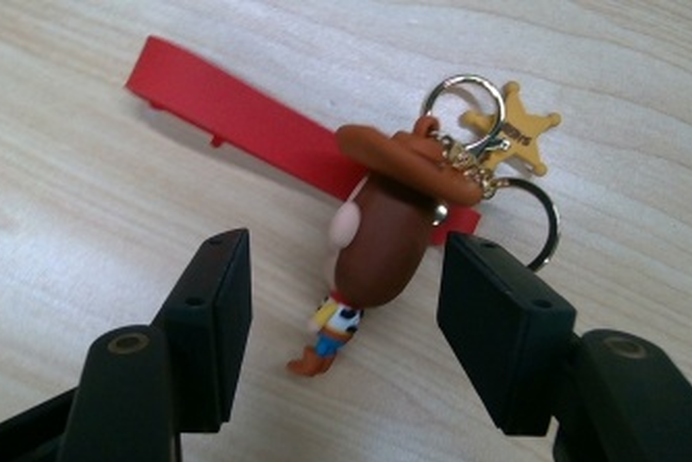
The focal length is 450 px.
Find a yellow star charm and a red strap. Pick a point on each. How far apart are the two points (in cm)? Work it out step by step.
Yellow star charm: pixel (524, 125), depth: about 13.9 cm
Red strap: pixel (185, 88), depth: about 12.1 cm
Offset across the image: about 10.0 cm
Depth offset = 13.9 - 12.1 = 1.8 cm
Straight-line distance = sqrt(offset across the image^2 + depth offset^2) = sqrt(10.0^2 + 1.8^2) = 10.2 cm
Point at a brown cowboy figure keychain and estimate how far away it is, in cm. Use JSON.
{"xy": [431, 171], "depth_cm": 8.5}
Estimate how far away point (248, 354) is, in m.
0.139
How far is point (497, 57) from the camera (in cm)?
14.0
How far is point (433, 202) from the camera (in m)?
0.101
